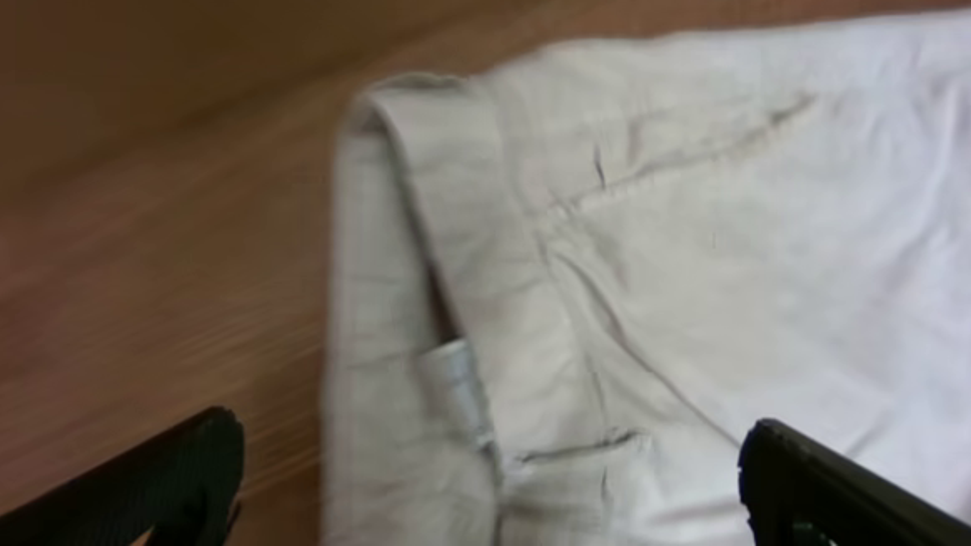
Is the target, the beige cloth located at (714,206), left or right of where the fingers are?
Right

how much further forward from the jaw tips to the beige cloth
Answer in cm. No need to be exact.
17 centimeters

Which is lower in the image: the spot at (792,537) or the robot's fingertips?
The spot at (792,537)

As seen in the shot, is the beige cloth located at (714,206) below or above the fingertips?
Above

